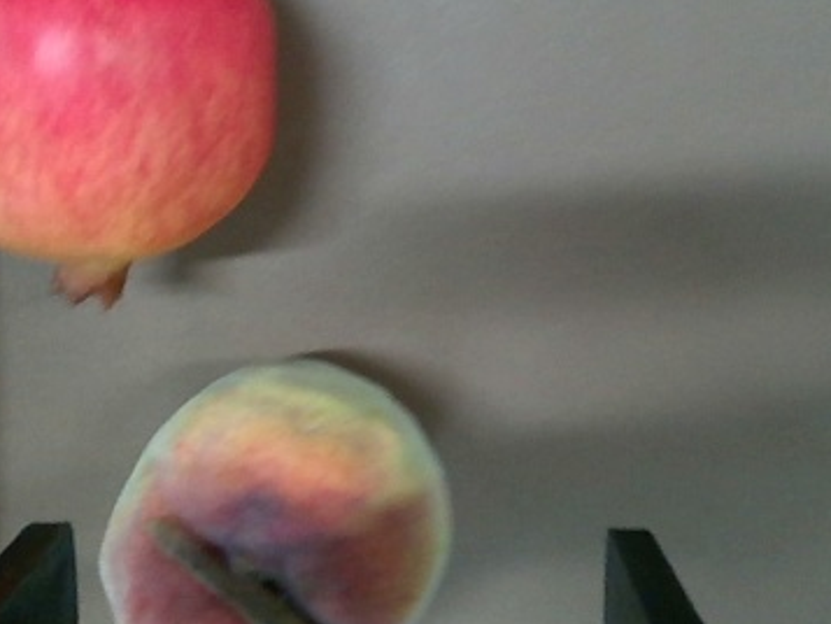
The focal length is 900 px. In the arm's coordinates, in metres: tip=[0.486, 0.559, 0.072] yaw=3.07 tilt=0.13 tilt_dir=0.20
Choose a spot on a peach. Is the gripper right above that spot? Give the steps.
Peach: at (275, 546)
Spot straight below the gripper: (364, 508)
Gap right in the picture ~ -0.018 m
Gap up in the picture ~ -0.007 m
Picture right, in the arm's axes = (cos(yaw), sin(yaw)) = (cos(3.07), sin(3.07)) = (-0.997, 0.072)
Picture up, in the arm's axes = (-sin(yaw), cos(yaw)) = (-0.072, -0.997)
Move = gap right * picture right + gap up * picture up = -0.018 * (-0.997, 0.072) + (-0.007) * (-0.072, -0.997) = (0.018, 0.006) m
Goal = tip + move = (0.486, 0.559) + (0.018, 0.006) = (0.504, 0.565) m
Distance to move = sqrt(0.018**2 + 0.006**2) = 0.019 m
Lined up (within 0.02 m)? 0.019 < 0.02, so yes
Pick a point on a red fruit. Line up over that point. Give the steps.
Red fruit: at (84, 84)
Spot straight below the gripper: (364, 508)
Gap right in the picture ~ -0.045 m
Gap up in the picture ~ 0.084 m
Picture right, in the arm's axes = (cos(yaw), sin(yaw)) = (cos(3.07), sin(3.07)) = (-0.997, 0.072)
Picture up, in the arm's axes = (-sin(yaw), cos(yaw)) = (-0.072, -0.997)
Move = gap right * picture right + gap up * picture up = -0.045 * (-0.997, 0.072) + 0.084 * (-0.072, -0.997) = (0.039, -0.087) m
Goal = tip + move = (0.486, 0.559) + (0.039, -0.087) = (0.525, 0.472) m
Distance to move = sqrt(0.039**2 + (-0.087)**2) = 0.095 m
Lined up before moving (within 0.02 m)? 0.095 >= 0.02, so no
